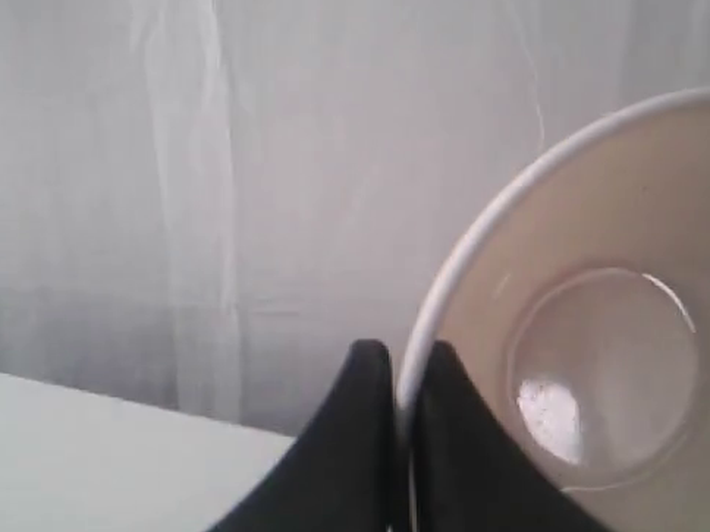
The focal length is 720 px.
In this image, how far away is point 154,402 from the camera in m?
0.703

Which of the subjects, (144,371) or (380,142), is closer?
(380,142)

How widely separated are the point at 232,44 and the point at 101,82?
0.372ft

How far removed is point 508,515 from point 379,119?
0.458 metres

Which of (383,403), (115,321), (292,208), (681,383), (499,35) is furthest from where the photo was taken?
(115,321)

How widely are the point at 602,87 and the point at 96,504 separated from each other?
44.9 cm

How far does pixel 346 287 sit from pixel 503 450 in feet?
1.660

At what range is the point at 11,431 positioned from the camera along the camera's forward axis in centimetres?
58.5

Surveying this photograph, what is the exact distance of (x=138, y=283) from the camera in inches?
25.09

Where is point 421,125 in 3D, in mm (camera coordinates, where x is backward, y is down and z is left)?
(-505, -100, -47)

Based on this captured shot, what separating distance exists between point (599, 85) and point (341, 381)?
417 mm

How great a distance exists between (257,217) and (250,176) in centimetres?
3.6

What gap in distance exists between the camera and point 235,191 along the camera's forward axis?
1.868ft

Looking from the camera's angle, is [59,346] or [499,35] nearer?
[499,35]

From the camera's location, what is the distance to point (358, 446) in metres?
0.086

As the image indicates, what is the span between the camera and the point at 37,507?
0.530 meters

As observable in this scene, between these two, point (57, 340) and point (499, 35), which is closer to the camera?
point (499, 35)

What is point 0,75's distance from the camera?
1.865 ft

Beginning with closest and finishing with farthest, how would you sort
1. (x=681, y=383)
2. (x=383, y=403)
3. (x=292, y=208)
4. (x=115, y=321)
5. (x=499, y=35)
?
(x=383, y=403)
(x=681, y=383)
(x=499, y=35)
(x=292, y=208)
(x=115, y=321)

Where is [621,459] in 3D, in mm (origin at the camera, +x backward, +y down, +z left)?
(-163, 43, -59)

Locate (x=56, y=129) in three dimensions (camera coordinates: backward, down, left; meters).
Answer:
(-0.580, -0.109, 0.236)

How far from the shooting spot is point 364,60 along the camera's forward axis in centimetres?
49.1

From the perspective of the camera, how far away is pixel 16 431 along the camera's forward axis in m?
0.586
